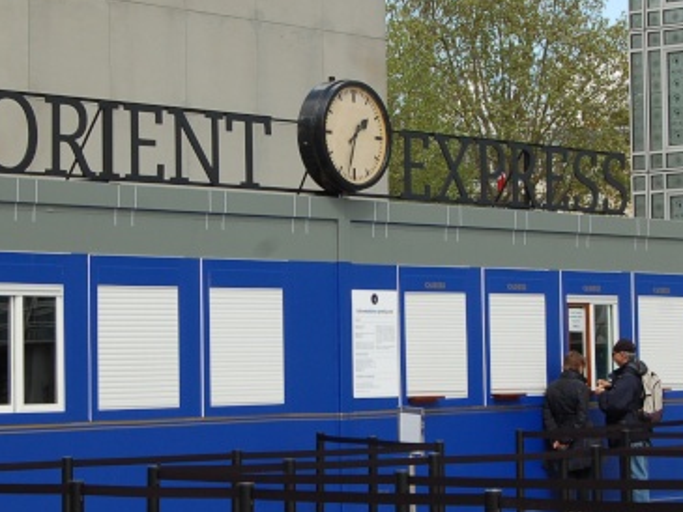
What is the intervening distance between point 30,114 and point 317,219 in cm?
292

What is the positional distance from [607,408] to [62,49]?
1719 centimetres

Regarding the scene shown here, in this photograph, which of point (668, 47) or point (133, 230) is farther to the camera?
point (668, 47)

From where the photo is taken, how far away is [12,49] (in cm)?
3696

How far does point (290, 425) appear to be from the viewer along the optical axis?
67.8 feet

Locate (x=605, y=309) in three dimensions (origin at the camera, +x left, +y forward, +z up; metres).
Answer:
(-3.01, 24.82, -0.61)

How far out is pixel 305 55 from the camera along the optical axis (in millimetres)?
42243

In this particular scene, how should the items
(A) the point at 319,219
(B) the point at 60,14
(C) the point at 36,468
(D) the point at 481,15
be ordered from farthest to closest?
1. (D) the point at 481,15
2. (B) the point at 60,14
3. (A) the point at 319,219
4. (C) the point at 36,468

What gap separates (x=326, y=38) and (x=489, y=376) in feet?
68.0

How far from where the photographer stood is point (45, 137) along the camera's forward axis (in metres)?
37.9

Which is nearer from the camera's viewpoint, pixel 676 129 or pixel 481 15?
pixel 676 129

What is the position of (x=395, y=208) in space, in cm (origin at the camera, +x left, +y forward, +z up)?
(-54, 2174, 48)

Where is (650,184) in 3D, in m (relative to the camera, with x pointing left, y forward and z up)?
(-6.50, 45.87, 1.52)

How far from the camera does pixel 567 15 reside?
6568 centimetres

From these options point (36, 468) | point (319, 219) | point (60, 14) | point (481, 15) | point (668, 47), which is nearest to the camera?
point (36, 468)

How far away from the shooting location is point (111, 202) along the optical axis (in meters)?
19.0

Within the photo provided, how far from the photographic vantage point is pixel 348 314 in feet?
70.0

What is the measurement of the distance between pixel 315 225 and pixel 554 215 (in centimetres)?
371

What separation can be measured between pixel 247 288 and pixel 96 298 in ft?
6.15

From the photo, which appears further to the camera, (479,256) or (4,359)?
(479,256)

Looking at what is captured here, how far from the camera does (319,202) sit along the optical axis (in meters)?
21.0

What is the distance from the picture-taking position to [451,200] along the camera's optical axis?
24.3 metres

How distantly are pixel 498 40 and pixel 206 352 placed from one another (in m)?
47.1
